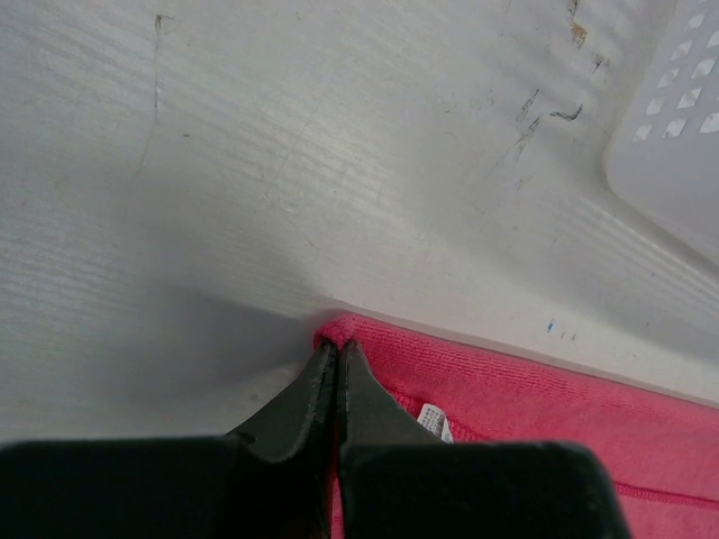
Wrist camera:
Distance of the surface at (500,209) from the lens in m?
0.168m

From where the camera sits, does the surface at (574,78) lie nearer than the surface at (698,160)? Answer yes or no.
no

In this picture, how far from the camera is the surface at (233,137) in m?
0.124m

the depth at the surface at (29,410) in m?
0.122m

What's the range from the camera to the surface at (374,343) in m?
0.155m

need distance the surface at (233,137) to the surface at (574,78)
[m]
0.129m

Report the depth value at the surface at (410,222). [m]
0.154m

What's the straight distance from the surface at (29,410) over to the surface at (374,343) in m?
0.104m

